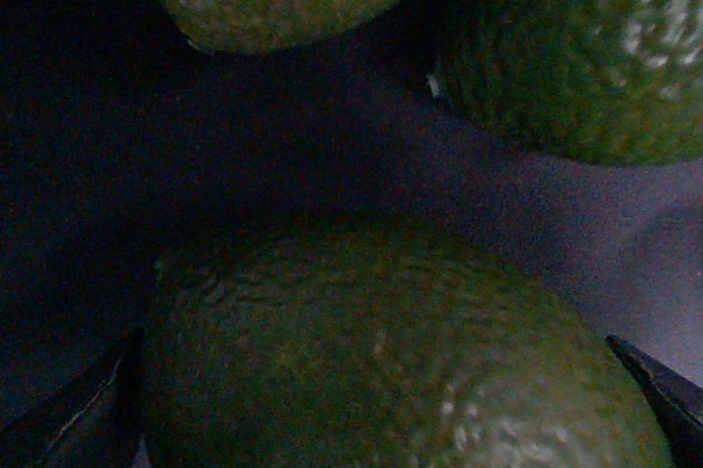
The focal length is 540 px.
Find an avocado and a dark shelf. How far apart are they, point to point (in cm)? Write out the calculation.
Avocado: at (396, 388), depth ≈ 6.2 cm
Dark shelf: at (303, 158), depth ≈ 11.3 cm
Gap in the image plane ≈ 3.6 cm
Depth gap = 11.3 - 6.2 = 5.1 cm
Straight-line distance = sqrt(gap in the image plane^2 + depth gap^2) = sqrt(3.6^2 + 5.1^2) = 6.2 cm
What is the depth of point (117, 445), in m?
0.084
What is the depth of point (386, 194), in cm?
11.2
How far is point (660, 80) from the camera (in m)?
0.066
